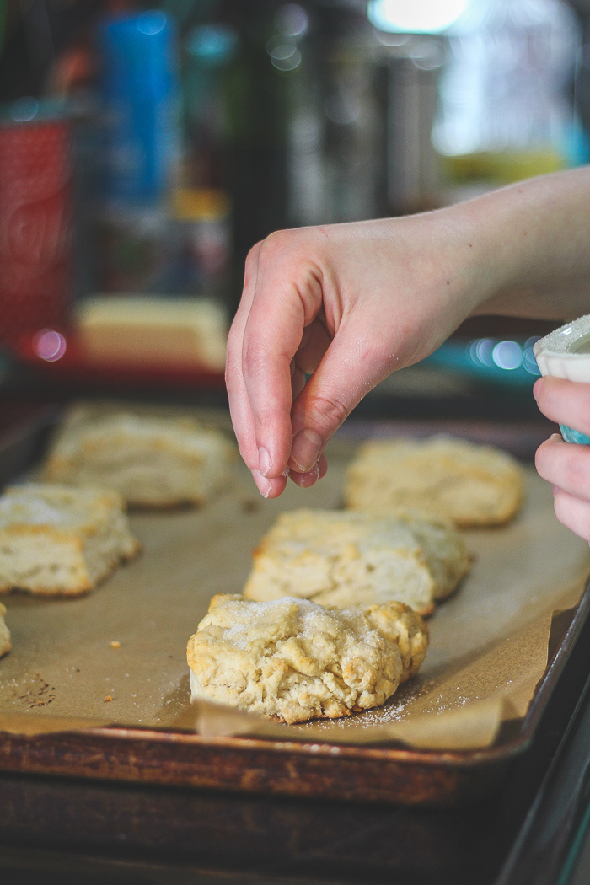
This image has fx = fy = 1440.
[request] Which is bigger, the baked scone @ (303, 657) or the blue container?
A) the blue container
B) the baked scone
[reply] A)
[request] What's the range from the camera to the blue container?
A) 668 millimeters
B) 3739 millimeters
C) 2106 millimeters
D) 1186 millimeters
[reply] D)
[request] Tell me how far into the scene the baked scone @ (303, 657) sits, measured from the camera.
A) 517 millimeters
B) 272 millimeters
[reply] A)
